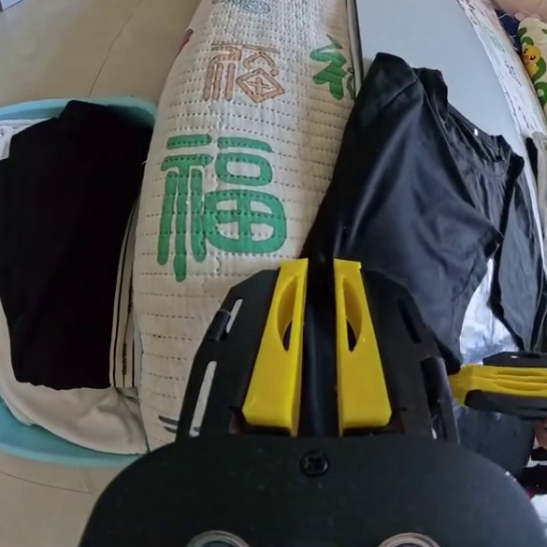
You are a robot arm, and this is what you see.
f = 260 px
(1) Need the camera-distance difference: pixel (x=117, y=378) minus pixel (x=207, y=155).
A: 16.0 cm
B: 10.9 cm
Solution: A
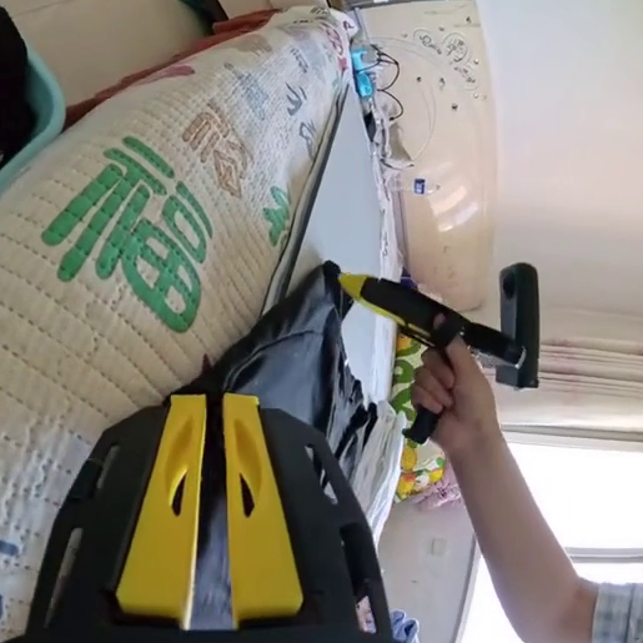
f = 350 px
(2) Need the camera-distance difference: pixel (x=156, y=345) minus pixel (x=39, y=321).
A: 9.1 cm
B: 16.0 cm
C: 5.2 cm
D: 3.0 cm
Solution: C
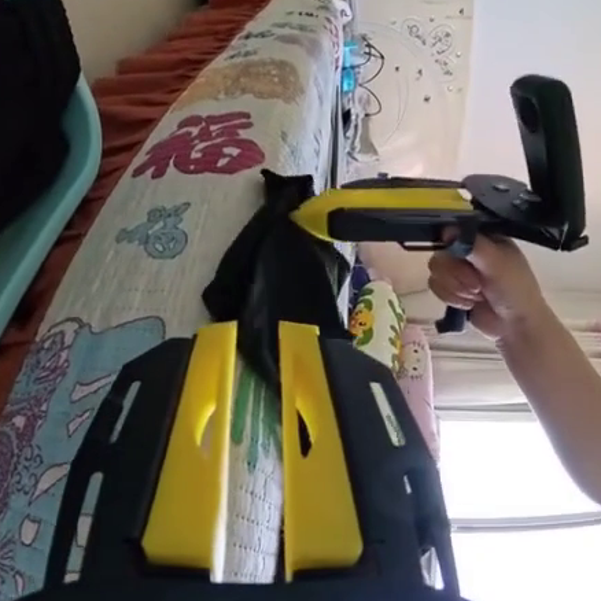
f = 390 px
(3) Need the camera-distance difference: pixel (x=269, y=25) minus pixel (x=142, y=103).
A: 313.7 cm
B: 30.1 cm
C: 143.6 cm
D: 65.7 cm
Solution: B
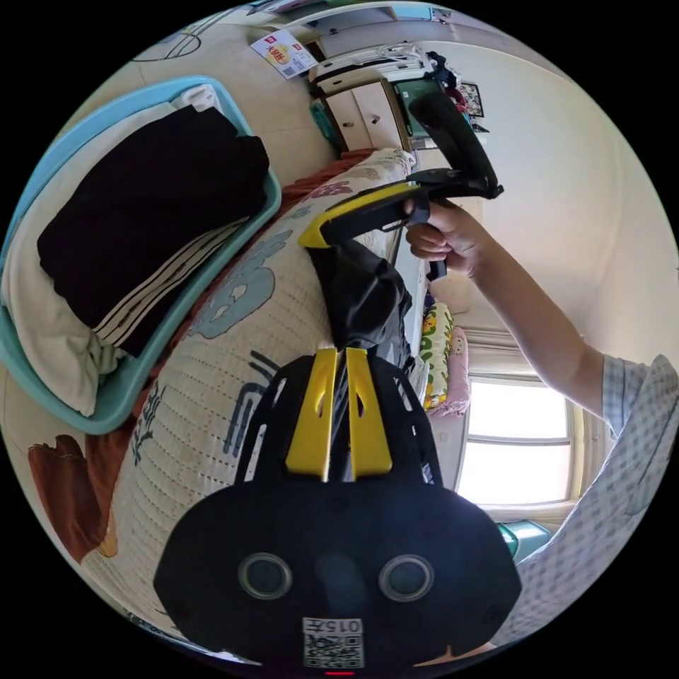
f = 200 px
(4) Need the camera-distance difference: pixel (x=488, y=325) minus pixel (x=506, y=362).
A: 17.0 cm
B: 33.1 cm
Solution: B
